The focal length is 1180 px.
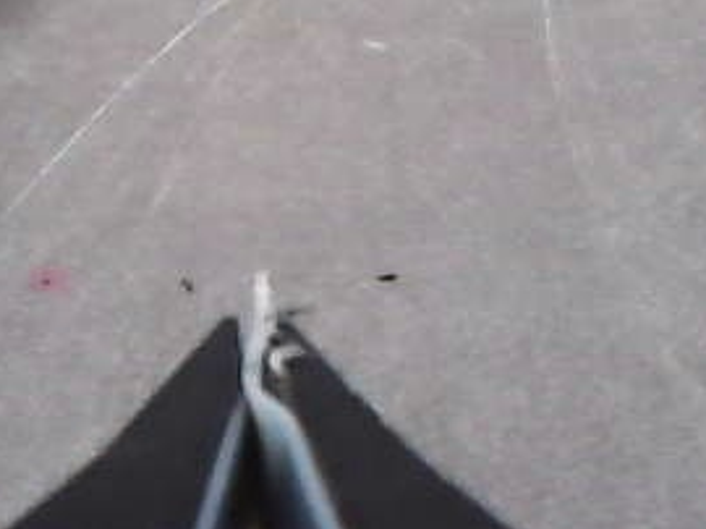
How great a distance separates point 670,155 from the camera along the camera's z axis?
36.0 centimetres

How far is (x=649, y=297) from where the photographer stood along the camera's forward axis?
0.31 meters

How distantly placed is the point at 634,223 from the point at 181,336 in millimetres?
130

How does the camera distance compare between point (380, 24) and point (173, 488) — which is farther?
point (380, 24)

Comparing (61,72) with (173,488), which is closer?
(173,488)

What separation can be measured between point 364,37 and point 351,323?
139mm

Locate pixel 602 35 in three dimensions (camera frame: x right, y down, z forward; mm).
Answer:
(87, -80, 412)

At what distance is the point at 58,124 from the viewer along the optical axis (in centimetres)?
35.6

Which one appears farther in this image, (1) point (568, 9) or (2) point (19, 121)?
(1) point (568, 9)

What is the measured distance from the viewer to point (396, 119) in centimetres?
36.8

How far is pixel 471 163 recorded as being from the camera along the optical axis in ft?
1.16

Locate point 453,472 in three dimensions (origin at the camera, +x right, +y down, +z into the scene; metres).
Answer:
(0.022, 0.045, 0.267)

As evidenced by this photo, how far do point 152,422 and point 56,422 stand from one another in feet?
0.57

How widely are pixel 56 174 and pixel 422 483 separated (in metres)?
0.26

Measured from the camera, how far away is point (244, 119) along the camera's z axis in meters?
0.36

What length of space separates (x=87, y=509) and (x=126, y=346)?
20.3 centimetres

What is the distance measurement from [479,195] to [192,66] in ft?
0.36

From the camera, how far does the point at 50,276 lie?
0.999 ft

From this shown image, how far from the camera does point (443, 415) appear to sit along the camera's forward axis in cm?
27.9

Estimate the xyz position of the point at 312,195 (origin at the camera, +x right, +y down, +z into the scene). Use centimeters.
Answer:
(-1.1, -2.0, 33.7)

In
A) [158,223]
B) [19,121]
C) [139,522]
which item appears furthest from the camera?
[19,121]

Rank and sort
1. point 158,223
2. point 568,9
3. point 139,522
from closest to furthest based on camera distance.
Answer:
point 139,522 < point 158,223 < point 568,9

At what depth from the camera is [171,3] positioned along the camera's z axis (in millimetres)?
414
